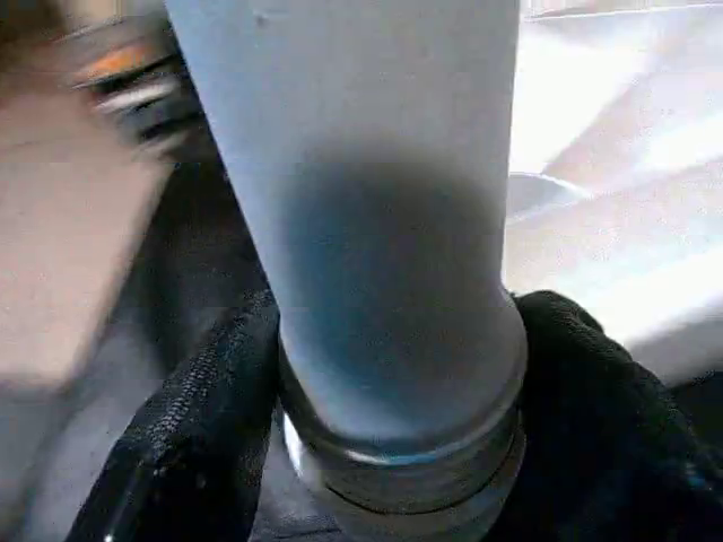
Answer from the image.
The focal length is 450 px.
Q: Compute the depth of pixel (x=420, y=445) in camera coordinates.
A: 3.0 inches
